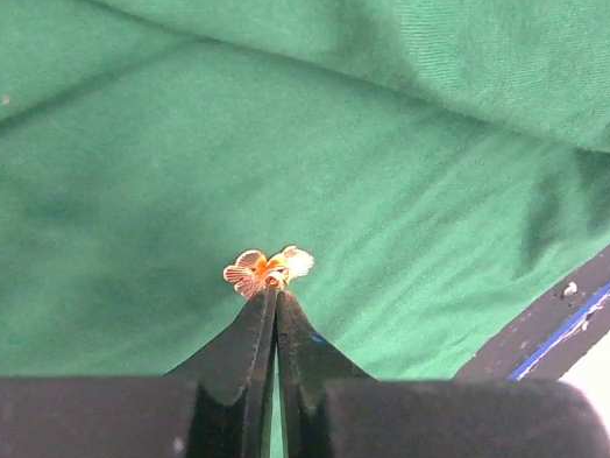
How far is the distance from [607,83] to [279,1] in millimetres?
84

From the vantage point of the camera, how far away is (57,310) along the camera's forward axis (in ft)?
0.426

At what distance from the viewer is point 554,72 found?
0.112 m

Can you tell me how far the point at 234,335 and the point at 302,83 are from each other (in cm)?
7.3

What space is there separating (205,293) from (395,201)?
7.6 centimetres

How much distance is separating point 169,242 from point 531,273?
182 millimetres

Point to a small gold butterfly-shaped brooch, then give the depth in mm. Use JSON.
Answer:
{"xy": [268, 269], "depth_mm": 157}

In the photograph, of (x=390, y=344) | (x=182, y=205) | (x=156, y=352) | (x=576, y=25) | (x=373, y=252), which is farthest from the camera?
(x=390, y=344)

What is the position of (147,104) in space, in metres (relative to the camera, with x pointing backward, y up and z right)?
(-0.113, 0.031, -0.039)

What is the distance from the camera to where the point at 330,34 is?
9.9cm

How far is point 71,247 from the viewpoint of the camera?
0.123 metres

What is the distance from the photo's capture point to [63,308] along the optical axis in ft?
0.428

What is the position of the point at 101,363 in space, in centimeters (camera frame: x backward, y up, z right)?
(-14.7, -4.5, -6.8)

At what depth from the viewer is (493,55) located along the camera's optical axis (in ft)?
0.348

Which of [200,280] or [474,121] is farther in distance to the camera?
[474,121]

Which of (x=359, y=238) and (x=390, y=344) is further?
(x=390, y=344)

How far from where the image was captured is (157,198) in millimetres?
127

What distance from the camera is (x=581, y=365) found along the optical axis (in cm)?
35.4
